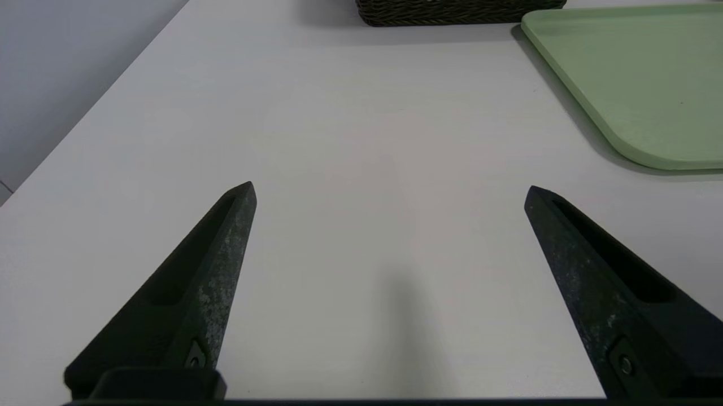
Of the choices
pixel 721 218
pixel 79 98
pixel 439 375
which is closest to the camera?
pixel 439 375

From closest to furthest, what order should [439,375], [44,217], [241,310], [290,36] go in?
[439,375]
[241,310]
[44,217]
[290,36]

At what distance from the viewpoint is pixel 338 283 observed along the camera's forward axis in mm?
195

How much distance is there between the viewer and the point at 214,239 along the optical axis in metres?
0.09

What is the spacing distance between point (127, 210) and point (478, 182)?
0.764ft

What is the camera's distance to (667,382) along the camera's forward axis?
0.215 feet

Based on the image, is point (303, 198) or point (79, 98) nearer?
point (303, 198)

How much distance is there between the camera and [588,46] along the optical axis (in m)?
0.37

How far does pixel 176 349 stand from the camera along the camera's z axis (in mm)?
67

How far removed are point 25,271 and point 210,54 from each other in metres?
0.28

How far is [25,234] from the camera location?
227 millimetres

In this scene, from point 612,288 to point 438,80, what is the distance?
0.952 ft

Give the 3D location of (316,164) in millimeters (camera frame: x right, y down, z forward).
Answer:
(-32, -29, 262)

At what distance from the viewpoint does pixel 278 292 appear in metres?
0.19

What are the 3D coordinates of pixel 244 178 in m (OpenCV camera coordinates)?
(-0.081, -0.019, 0.254)

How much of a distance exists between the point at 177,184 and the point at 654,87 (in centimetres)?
39.6

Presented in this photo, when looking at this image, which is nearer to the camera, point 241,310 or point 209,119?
point 241,310

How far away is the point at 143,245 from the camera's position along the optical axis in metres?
0.22

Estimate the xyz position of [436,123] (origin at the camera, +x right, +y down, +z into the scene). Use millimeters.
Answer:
(61, -66, 291)

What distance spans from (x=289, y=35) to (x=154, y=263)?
317mm

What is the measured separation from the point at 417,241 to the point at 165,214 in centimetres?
16.1

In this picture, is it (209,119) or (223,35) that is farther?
(223,35)

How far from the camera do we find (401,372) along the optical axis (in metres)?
0.16
